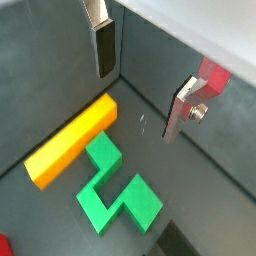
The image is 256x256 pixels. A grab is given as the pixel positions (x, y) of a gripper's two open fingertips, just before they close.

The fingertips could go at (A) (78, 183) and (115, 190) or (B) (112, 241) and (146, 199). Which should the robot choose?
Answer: A

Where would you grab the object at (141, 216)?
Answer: [[83, 225], [106, 198]]

